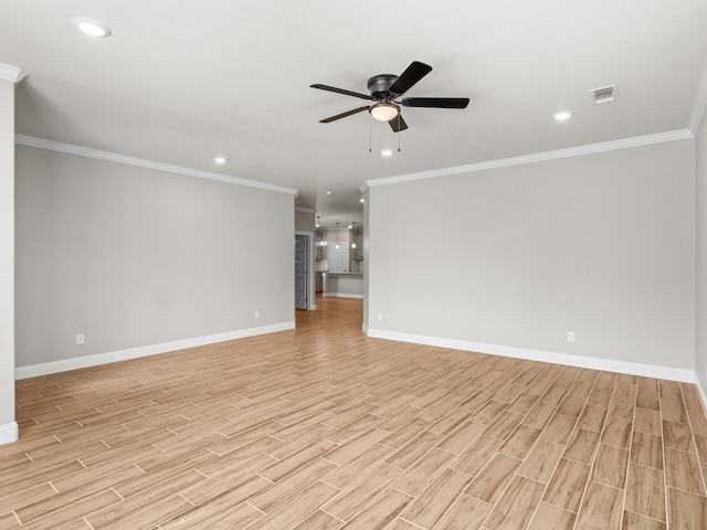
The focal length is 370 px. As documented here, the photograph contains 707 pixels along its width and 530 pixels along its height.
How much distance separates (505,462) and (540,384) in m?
1.88

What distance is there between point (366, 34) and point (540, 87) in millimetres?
1602

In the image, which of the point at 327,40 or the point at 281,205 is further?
the point at 281,205

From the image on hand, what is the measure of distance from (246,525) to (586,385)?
3.72 meters

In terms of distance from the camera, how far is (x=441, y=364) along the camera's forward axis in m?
4.84

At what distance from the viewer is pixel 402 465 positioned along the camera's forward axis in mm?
2455

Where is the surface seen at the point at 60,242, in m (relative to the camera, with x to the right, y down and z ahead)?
(-3.58, -0.28, 4.57)

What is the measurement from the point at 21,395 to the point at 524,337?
5.81 meters

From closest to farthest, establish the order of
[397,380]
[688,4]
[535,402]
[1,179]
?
[688,4] → [1,179] → [535,402] → [397,380]

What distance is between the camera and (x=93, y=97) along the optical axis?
3242mm

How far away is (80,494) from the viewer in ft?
7.05

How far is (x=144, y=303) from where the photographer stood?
17.4 feet

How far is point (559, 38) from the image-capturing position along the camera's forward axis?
236 cm

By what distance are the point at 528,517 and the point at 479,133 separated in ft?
11.6

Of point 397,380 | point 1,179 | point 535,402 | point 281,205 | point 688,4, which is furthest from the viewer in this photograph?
point 281,205

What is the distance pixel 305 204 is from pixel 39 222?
556cm

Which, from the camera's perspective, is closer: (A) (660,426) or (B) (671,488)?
(B) (671,488)

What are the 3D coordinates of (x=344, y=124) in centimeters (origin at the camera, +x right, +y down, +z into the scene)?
(-10, -143, 379)

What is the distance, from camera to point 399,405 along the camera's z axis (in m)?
3.47

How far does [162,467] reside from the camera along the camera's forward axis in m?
2.41

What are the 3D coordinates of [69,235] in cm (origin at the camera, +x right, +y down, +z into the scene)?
(-353, -36, 464)

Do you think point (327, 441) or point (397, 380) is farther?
point (397, 380)

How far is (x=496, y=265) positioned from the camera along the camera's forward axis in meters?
5.36
